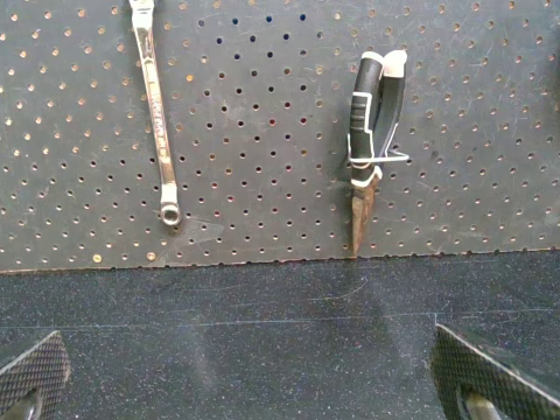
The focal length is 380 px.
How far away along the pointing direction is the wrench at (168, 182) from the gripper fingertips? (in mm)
232 millimetres in the pointing direction.

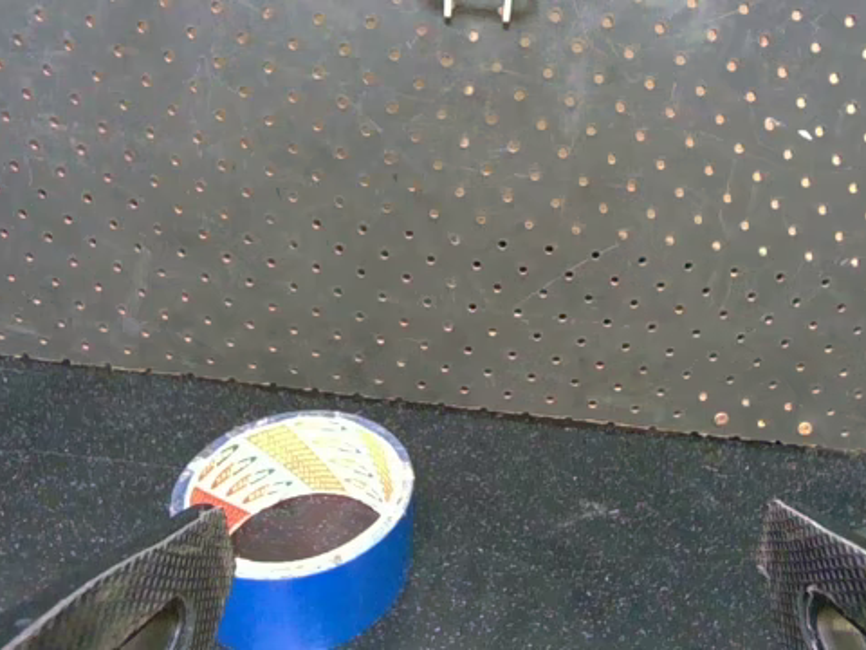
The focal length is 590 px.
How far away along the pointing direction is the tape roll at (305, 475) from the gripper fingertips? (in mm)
142 millimetres in the pointing direction.

